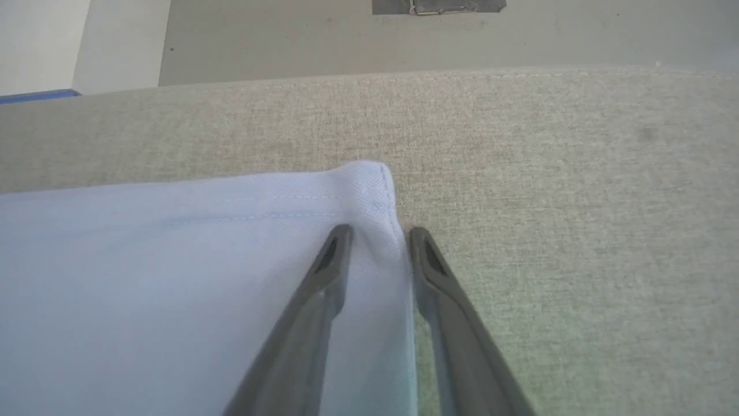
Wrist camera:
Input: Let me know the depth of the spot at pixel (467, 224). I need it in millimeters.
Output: Looks like 121 mm.
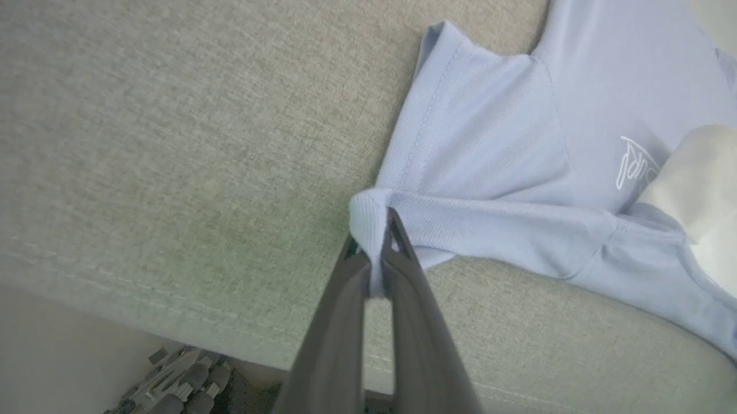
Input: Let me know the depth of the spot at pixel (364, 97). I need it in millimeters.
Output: Looks like 114 mm.
